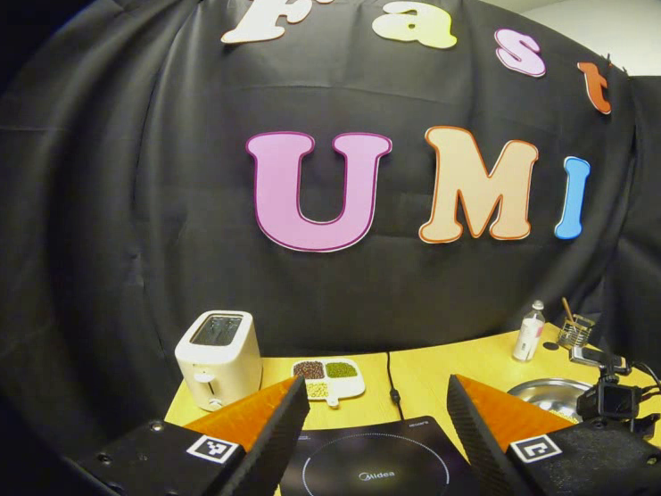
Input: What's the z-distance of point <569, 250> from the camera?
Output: 662 millimeters
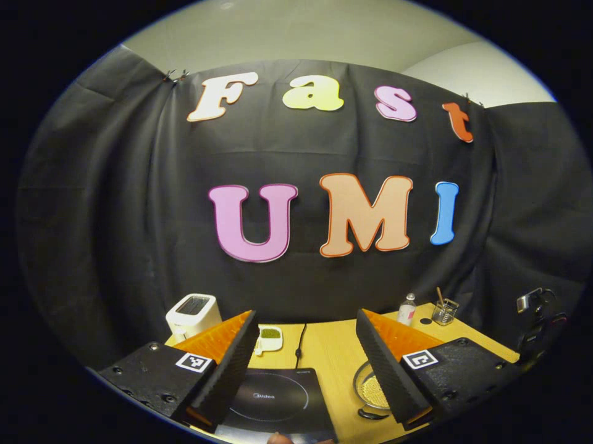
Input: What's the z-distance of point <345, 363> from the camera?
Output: 430 millimeters
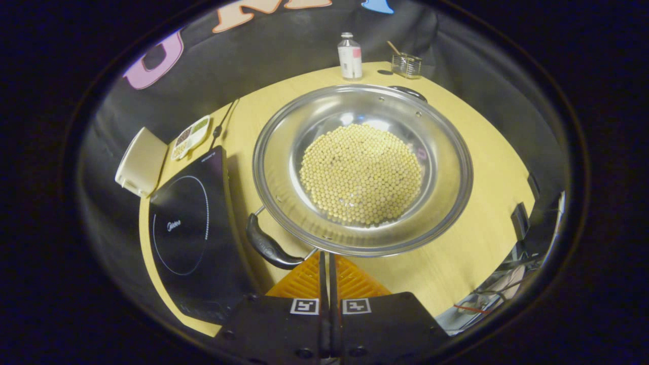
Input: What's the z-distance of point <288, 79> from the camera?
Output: 439 millimeters
